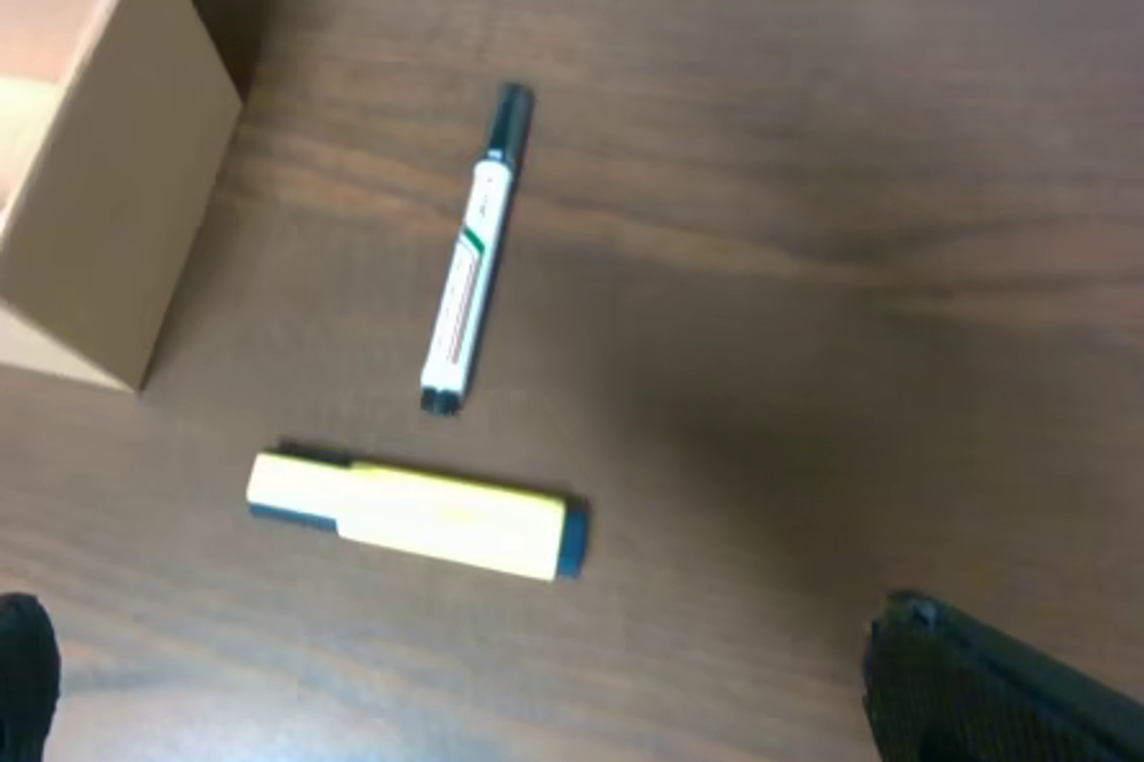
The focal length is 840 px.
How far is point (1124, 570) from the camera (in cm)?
26.8
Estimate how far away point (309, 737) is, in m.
0.274
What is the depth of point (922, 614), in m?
0.088
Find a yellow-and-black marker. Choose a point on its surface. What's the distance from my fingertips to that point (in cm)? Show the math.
Where the fingertips would meet: pixel (452, 661), depth ≈ 9.5 cm
Yellow-and-black marker: pixel (493, 527), depth ≈ 27.8 cm
Forward = object depth − fingertip depth = 27.8 − 9.5 = 18.3 cm
Right of the fingertips ≈ 1.3 cm
Down from the fingertips ≈ 2.2 cm
Straight-line distance = √(forward² + right² + down²) = √(18.3² + 1.3² + 2.2²) = 18.5 cm
